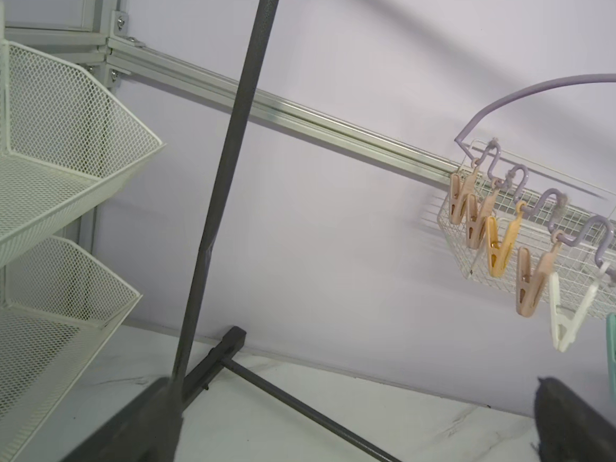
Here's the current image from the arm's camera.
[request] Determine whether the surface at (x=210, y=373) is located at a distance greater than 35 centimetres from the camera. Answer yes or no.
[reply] yes
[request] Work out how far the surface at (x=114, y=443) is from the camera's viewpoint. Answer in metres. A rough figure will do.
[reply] The camera is 0.08 metres from the surface at (x=114, y=443).
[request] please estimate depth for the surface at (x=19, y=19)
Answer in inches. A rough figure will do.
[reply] Maybe 14 inches.
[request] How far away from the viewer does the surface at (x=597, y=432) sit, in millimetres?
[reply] It's roughly 71 millimetres from the lens.
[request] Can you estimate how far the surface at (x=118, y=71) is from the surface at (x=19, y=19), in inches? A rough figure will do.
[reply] Roughly 5 inches.
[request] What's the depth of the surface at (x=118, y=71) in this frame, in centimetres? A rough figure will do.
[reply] About 49 centimetres.
